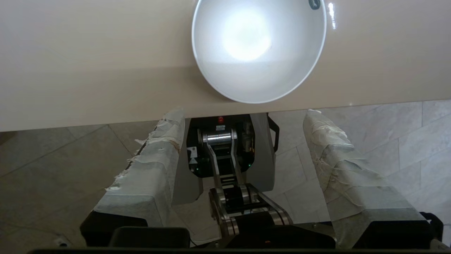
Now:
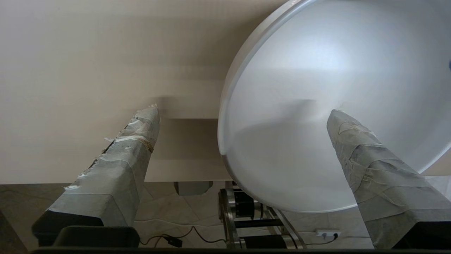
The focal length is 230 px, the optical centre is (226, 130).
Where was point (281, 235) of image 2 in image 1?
[267, 211]
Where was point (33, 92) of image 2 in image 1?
[69, 54]
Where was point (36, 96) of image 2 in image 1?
[71, 56]
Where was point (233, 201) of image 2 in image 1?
[223, 198]
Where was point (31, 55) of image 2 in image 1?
[70, 27]
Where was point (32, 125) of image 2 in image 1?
[66, 79]
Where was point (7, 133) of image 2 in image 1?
[48, 87]
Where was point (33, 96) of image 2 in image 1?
[69, 56]
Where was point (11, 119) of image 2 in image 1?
[52, 75]
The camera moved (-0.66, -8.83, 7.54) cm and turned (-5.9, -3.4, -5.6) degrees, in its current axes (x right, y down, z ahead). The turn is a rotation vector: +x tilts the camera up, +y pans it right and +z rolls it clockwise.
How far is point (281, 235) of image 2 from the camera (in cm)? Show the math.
Same point in image 1: (267, 211)
Lens distortion: small
With the camera's turn undone = (267, 211) rotated by (5.9, 3.4, 5.6) degrees = (273, 190)
Parallax in y = 190 - 235 = -45 px
Pixels from centre = 190 - 130 = 60 px
Depth = (focal length × move down - pixels from centre × move ahead) / parallax = (230 × (-8.83) - 60 × 7.54) / (-45) = (-2030.9 - 452.4) / (-45) = -2483.3 / (-45) = 55.2 cm
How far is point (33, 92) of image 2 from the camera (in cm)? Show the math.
Same point in image 1: (69, 54)
Lens distortion: small
With the camera's turn undone = (69, 54) rotated by (5.9, 3.4, 5.6) degrees = (91, 16)
Parallax in y = 16 - 92 = -76 px
Pixels from centre = 16 - 130 = -114 px
Depth = (focal length × move down - pixels from centre × move ahead) / parallax = (230 × (-8.83) - (-114) × 7.54) / (-76) = (-2030.9 - (-859.56)) / (-76) = -1171.34 / (-76) = 15.4 cm
